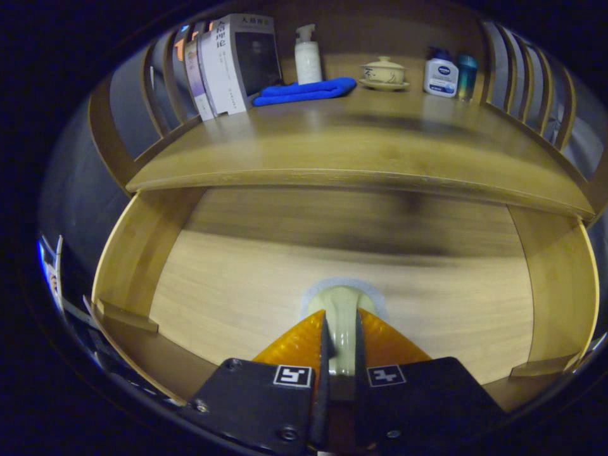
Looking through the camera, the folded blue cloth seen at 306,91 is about 22.4 cm away.
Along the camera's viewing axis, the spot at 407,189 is 9.7 cm out.
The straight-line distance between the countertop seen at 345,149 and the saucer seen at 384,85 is 25.0 cm.
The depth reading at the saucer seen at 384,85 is 22.7 cm.
